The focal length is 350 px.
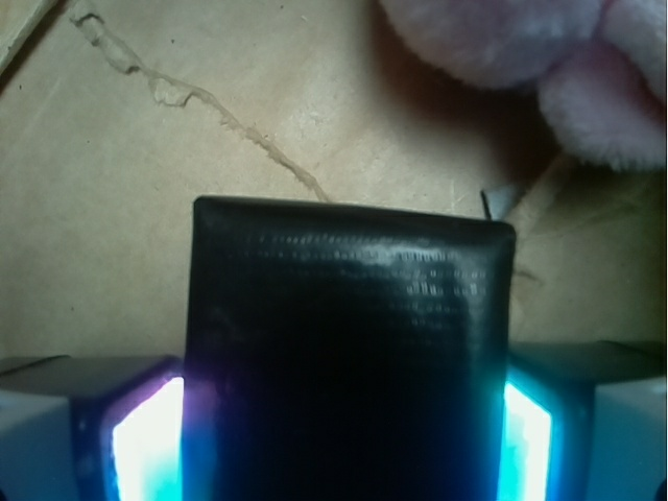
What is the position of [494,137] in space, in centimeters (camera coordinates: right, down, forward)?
(3.5, -2.4, 6.7)

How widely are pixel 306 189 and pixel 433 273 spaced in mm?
29

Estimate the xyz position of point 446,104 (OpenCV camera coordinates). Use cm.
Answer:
(2.6, -3.0, 6.7)

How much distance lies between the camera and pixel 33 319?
0.214 ft

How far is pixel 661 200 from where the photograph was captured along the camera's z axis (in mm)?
62

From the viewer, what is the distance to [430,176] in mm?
67

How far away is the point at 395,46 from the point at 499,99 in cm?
2.4

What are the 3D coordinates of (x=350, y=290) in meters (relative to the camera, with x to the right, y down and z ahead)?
(0.005, 0.006, 0.055)

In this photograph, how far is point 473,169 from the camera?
6.7cm

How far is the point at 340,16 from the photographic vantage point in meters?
0.069

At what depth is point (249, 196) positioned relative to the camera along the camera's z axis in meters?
0.062

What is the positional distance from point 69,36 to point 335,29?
0.058 metres

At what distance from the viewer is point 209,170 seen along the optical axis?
0.067 m

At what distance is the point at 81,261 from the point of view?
6.6cm

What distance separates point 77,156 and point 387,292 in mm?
66

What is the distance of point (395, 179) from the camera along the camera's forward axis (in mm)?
67

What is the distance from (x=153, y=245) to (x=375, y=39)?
6.1cm
